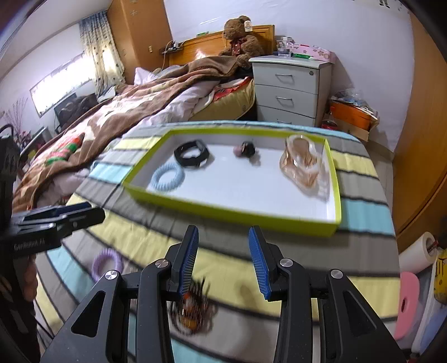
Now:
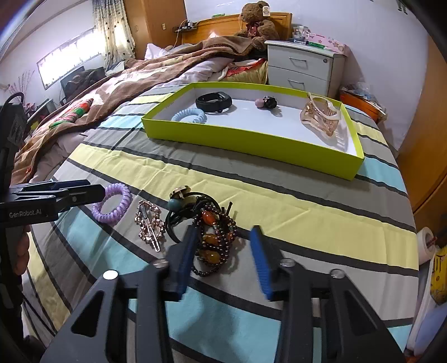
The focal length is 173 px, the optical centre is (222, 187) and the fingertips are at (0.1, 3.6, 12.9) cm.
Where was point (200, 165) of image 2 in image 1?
[179, 233]
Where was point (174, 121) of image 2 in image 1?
[151, 189]
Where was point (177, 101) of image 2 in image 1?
[156, 154]
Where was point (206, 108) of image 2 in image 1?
[183, 161]
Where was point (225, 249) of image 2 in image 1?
[199, 318]
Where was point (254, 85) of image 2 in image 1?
[232, 129]
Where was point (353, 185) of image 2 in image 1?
[332, 243]
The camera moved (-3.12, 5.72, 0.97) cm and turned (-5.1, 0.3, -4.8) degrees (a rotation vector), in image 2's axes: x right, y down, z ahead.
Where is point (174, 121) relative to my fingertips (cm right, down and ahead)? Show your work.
In image 1: (151, 189)
Lens distortion: too large to triangulate
Depth ≈ 18.6 cm
Right of the camera ≈ -5.6 cm
Down from the camera ≈ -7.7 cm
Offset = (right, down, depth) - fingertips = (-5.6, -7.7, 18.6) - (0.1, 3.6, 12.9) = (-5.7, -11.3, 5.7) cm
Between the fingers? no
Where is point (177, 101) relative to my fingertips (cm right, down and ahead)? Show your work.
In image 1: (156, 154)
Lens distortion: too large to triangulate
Depth ≈ 26.8 cm
Right of the camera ≈ -7.8 cm
Down from the camera ≈ -15.1 cm
Offset = (right, down, depth) - fingertips = (-7.8, -15.1, 26.8) - (0.1, 3.6, 12.9) = (-7.9, -18.7, 13.9) cm
Between the fingers? no
